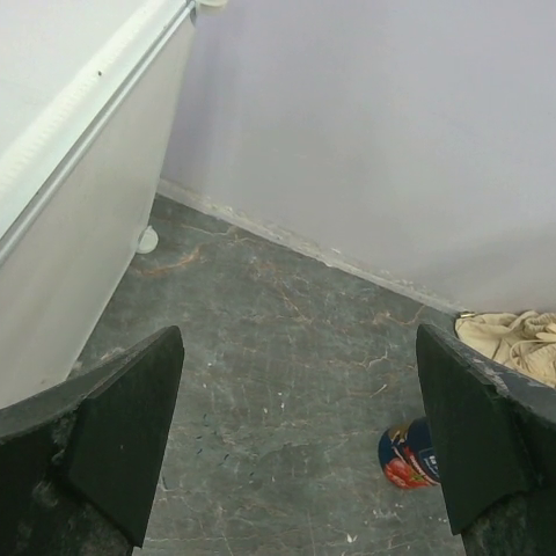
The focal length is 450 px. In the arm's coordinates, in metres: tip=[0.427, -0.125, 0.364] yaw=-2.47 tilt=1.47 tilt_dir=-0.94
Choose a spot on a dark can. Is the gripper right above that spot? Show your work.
Dark can: at (404, 454)
Spot straight below the gripper: (137, 486)
Gap right in the image ≈ 0.267 m
Gap up in the image ≈ 0.042 m
Image right, in the arm's axes = (cos(yaw), sin(yaw)) = (cos(-2.47), sin(-2.47)) = (-0.783, -0.622)
Image up, in the arm's axes = (-sin(yaw), cos(yaw)) = (0.622, -0.783)
Move = gap right × image right + gap up × image up = 0.267 × (-0.783, -0.622) + 0.042 × (0.622, -0.783) = (-0.183, -0.199) m
Target = tip + move = (0.427, -0.125) + (-0.183, -0.199) = (0.244, -0.324) m
Length of the move = √((-0.183)² + (-0.199)²) = 0.270 m
Lined up (within 0.02 m)? 0.270 ≥ 0.02, so no
